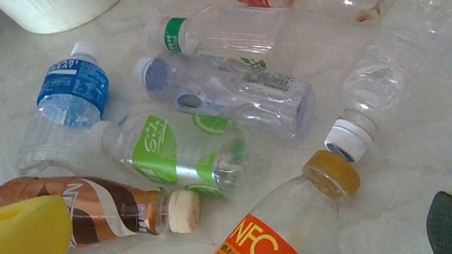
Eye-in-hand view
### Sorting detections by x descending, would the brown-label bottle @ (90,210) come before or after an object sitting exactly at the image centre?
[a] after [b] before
[a] after

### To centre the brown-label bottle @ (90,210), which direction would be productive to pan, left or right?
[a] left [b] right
[a] left

